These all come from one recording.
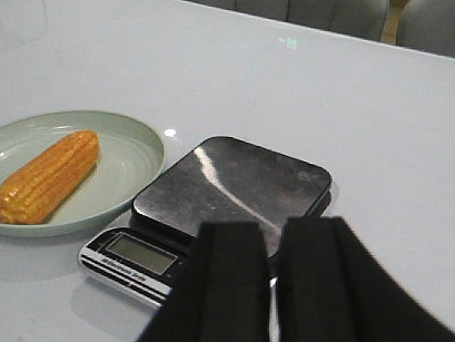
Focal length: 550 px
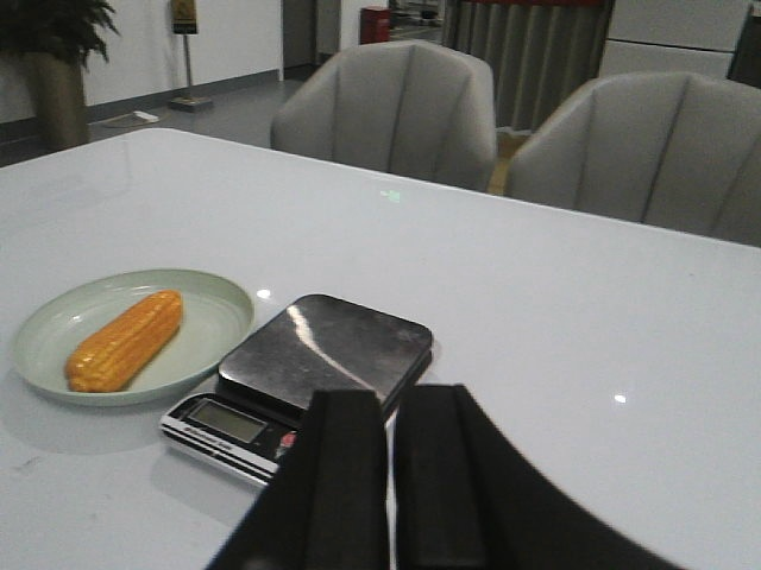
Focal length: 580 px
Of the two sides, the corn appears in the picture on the left.
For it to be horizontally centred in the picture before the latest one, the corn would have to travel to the right.
